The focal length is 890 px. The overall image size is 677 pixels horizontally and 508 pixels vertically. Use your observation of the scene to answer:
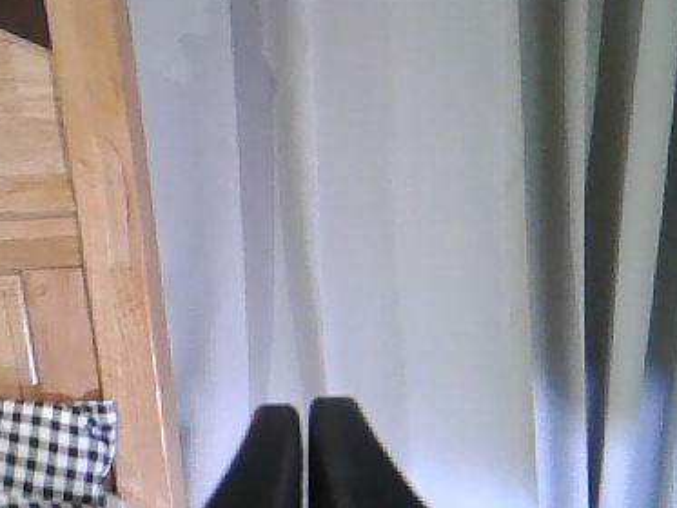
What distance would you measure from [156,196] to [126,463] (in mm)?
286

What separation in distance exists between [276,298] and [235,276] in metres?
0.055

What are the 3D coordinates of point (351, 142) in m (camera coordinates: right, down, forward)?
(0.013, -0.116, 0.936)

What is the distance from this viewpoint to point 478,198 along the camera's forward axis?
0.966 metres

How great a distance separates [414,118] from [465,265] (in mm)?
169

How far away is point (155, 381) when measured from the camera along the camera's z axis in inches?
35.91

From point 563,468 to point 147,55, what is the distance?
2.346 ft

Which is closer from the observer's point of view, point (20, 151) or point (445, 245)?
point (20, 151)

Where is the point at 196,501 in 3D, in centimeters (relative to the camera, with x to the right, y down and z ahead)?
(-16.2, 28.3, 103.2)

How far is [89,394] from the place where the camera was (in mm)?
926

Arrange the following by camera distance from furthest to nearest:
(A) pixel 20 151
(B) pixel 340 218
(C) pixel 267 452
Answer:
(B) pixel 340 218 > (A) pixel 20 151 > (C) pixel 267 452

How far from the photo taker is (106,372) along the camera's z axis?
2.975ft

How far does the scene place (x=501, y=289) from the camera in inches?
38.78

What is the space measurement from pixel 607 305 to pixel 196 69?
1.847ft

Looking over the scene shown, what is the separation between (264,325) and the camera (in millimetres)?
1022

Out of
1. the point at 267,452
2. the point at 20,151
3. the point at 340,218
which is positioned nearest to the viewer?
the point at 267,452

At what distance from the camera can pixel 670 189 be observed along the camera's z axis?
43.27 inches

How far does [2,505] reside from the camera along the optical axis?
85.2cm

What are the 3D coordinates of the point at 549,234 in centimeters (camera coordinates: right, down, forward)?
(24.7, -2.3, 107.5)

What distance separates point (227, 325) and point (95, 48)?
0.361m

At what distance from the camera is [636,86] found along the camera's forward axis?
1011 mm

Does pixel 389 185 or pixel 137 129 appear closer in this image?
pixel 137 129
